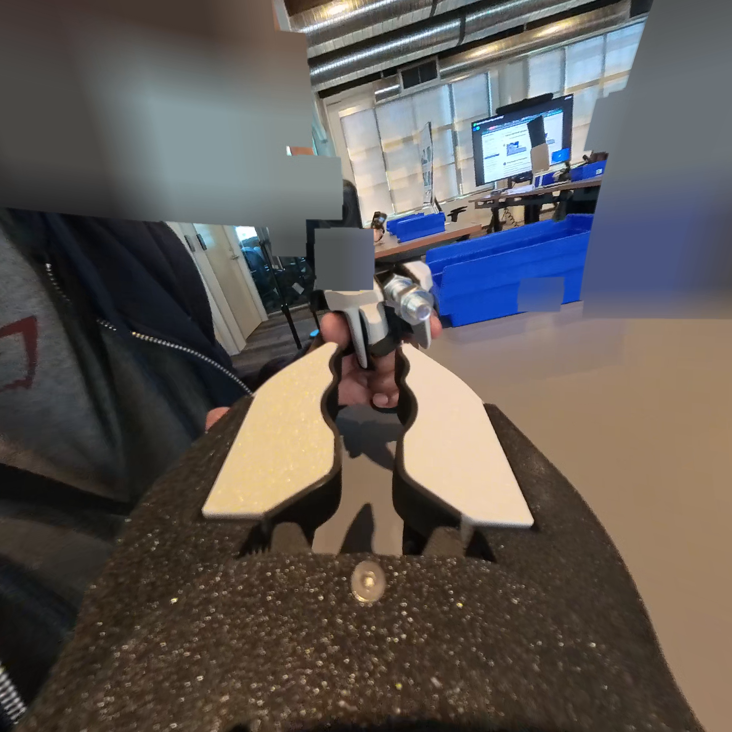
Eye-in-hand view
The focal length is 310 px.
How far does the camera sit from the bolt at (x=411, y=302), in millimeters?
The camera is 143 mm from the bolt at (x=411, y=302).

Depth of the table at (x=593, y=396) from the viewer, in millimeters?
That's 285 mm.

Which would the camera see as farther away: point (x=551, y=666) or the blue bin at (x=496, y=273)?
I'd go with the blue bin at (x=496, y=273).

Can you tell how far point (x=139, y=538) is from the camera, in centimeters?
5.8 cm or so.

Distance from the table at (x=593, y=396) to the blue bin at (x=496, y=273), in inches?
Looks like 9.3 in.

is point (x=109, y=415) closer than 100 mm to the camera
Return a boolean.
False

